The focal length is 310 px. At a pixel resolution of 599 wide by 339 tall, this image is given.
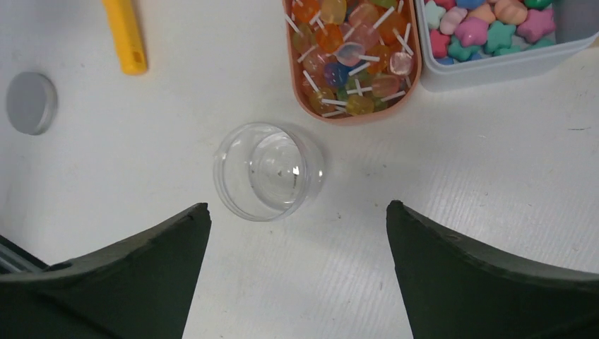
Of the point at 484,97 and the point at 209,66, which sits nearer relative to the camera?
the point at 484,97

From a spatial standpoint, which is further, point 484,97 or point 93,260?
point 484,97

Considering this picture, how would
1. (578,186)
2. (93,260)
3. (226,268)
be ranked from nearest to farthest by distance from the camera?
(93,260) → (578,186) → (226,268)

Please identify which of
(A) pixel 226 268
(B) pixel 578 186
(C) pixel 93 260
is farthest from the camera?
(A) pixel 226 268

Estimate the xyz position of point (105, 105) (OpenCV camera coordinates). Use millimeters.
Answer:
(-243, -83, 378)

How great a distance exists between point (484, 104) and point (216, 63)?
262 millimetres

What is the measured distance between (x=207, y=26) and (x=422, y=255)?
32.7 centimetres

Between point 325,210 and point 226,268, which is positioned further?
point 226,268

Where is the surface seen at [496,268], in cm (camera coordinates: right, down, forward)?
(4.7, 2.3, 7.2)

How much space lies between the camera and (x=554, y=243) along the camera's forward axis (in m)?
0.24

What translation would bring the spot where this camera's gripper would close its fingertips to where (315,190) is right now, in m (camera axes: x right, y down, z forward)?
(0.016, 0.000, 0.146)

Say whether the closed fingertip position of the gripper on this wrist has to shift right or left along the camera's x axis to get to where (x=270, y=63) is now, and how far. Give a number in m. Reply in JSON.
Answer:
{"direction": "left", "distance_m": 0.028}

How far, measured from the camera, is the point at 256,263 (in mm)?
317

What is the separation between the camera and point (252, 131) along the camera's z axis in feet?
1.04

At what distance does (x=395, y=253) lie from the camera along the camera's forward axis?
13.3cm

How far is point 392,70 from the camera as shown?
24.4cm

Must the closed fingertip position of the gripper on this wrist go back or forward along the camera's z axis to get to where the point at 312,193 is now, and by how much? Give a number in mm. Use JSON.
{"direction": "forward", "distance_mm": 148}

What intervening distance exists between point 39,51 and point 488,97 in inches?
21.59

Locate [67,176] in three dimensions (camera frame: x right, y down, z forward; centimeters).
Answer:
(-30.9, 0.5, 40.1)

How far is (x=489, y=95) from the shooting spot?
0.816ft

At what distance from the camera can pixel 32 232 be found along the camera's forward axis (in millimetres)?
426

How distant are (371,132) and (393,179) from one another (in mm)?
47

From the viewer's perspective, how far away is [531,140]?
240mm

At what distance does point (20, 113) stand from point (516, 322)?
0.56m

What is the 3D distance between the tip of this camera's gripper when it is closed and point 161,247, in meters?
0.07

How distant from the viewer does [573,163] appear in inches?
9.12

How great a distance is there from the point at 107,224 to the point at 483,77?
1.422ft
